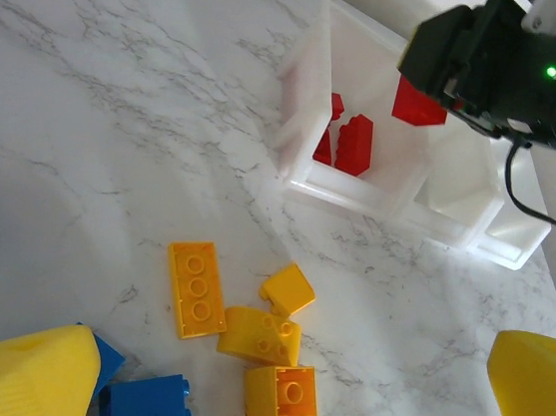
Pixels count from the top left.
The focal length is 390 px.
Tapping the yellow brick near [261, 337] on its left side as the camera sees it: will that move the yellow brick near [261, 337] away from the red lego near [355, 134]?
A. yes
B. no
B.
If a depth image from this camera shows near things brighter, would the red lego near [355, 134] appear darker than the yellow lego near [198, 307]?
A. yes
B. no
A.
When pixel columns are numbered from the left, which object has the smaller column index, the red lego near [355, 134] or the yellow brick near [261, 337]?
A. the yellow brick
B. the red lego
A.
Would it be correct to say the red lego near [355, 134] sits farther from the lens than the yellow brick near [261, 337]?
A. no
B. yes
B.
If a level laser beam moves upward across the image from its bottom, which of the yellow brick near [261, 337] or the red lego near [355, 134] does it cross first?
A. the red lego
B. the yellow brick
B.
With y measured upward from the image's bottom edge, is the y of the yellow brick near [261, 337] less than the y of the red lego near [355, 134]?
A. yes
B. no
A.
